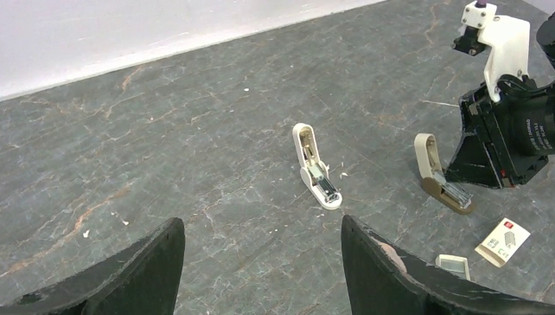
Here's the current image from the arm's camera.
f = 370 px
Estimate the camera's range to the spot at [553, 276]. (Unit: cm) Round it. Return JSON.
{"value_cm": 40}
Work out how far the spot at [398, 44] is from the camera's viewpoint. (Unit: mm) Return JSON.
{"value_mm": 702}
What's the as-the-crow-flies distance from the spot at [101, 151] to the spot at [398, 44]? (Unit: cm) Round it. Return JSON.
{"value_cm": 54}
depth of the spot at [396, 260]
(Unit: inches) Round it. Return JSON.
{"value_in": 4}
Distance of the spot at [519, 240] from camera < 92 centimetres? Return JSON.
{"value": true}
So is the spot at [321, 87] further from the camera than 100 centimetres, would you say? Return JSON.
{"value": false}
